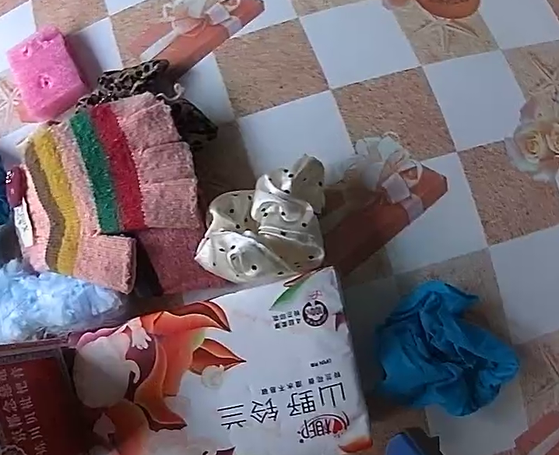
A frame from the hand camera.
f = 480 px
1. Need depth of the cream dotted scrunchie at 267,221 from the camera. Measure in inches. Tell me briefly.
9.8 in.
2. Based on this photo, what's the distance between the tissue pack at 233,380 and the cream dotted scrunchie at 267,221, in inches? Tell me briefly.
The distance is about 3.2 in.
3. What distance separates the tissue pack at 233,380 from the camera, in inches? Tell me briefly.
Close to 8.8 in.
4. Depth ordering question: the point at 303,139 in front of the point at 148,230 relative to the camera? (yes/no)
No
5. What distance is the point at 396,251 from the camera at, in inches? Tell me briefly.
Around 11.4 in.
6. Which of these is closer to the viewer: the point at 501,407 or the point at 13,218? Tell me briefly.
Closer: the point at 501,407
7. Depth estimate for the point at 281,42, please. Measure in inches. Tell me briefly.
Looks like 12.5 in.
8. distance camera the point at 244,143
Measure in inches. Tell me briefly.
It's 12.1 in away.
